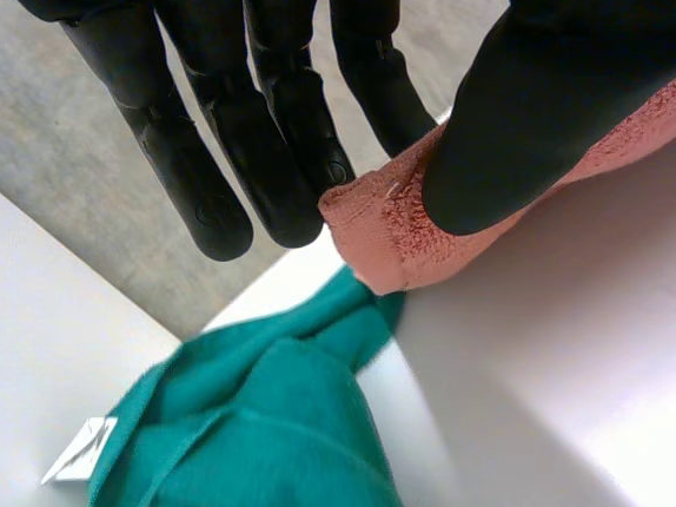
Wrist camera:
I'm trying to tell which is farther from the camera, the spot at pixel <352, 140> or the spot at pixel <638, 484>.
spot at pixel <352, 140>

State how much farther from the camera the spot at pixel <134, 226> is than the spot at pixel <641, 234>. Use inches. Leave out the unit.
14.9

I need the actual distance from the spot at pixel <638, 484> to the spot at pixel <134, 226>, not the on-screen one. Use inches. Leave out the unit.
25.8

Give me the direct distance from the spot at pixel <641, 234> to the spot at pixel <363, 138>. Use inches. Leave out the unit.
18.8

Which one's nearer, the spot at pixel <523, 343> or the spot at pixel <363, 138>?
spot at pixel <523, 343>

